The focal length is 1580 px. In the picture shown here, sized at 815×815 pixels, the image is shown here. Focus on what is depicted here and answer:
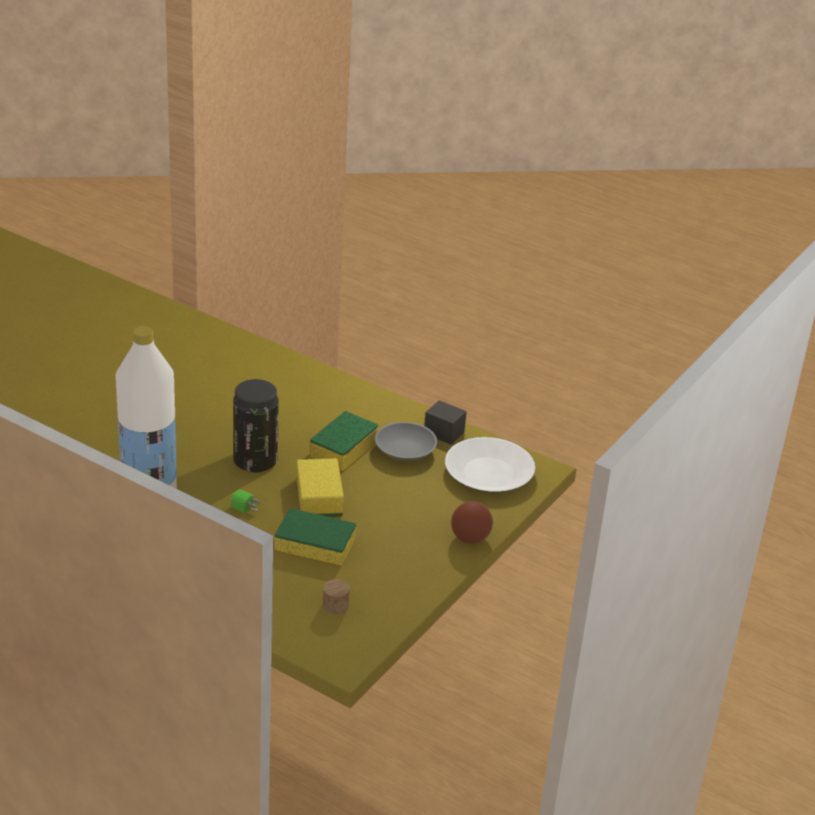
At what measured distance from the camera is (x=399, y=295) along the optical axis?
15.271ft

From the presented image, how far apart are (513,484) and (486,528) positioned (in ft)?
0.552

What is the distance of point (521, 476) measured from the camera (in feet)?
8.657

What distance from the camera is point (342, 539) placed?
2441 millimetres

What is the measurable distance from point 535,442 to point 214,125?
1.252 metres

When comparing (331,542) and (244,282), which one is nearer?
(331,542)

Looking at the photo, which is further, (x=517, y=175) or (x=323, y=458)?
(x=517, y=175)

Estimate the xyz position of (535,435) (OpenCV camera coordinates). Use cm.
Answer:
(33.2, 7.3, 410.4)

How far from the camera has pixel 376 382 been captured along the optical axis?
13.990 feet

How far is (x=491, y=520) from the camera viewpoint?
247.8 cm

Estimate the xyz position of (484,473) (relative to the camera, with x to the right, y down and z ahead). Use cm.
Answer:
(13.0, 11.0, 265.2)

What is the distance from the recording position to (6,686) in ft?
7.518

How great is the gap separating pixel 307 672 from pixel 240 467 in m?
0.485

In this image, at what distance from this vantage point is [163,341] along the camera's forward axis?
2.935 m

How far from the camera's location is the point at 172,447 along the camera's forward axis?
2483mm

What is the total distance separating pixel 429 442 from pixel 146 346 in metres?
0.557

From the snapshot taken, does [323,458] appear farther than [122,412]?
Yes

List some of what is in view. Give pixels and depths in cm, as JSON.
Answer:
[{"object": "plug", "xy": [243, 501], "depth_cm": 251.5}, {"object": "jar", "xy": [255, 425], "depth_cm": 256.0}]
